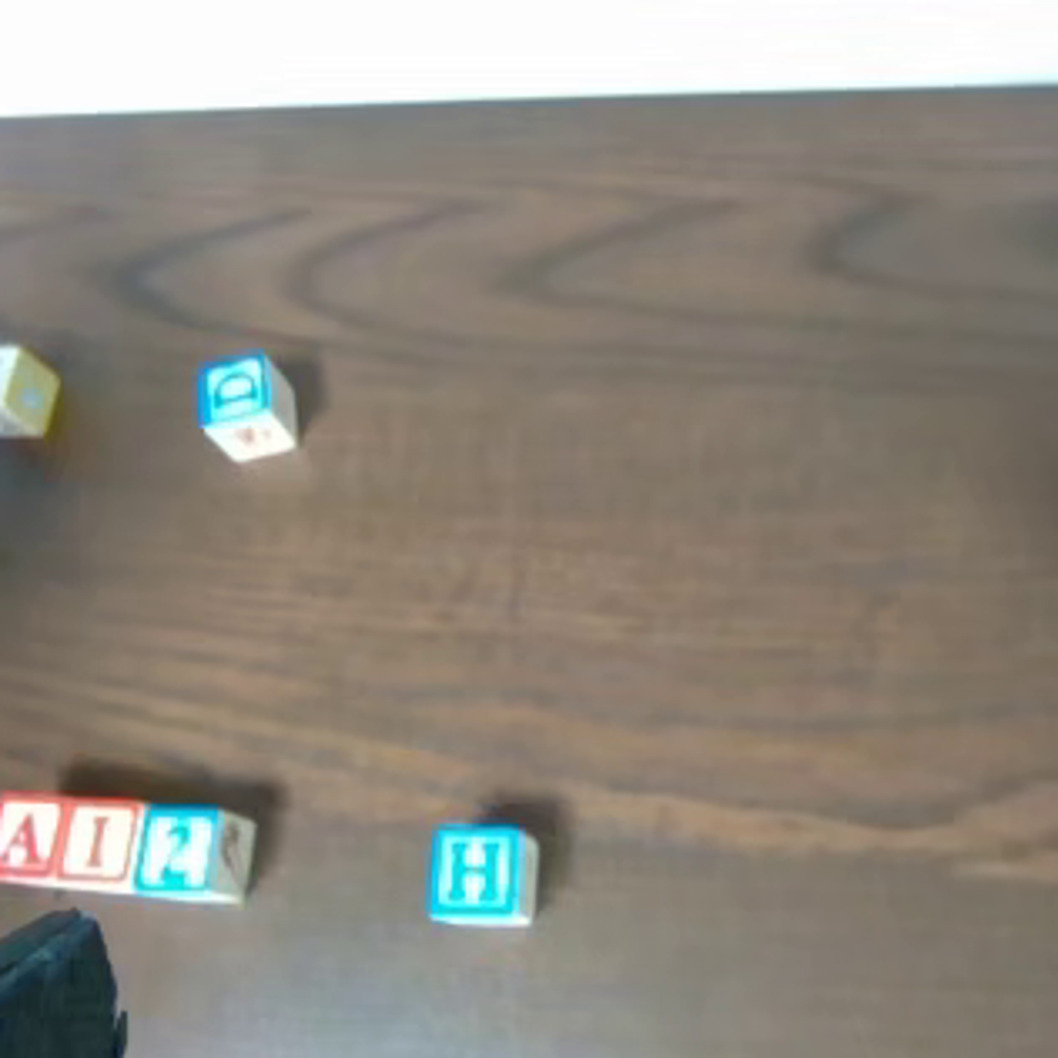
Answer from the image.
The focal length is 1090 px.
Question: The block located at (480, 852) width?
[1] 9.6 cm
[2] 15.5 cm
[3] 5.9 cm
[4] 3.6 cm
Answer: 4

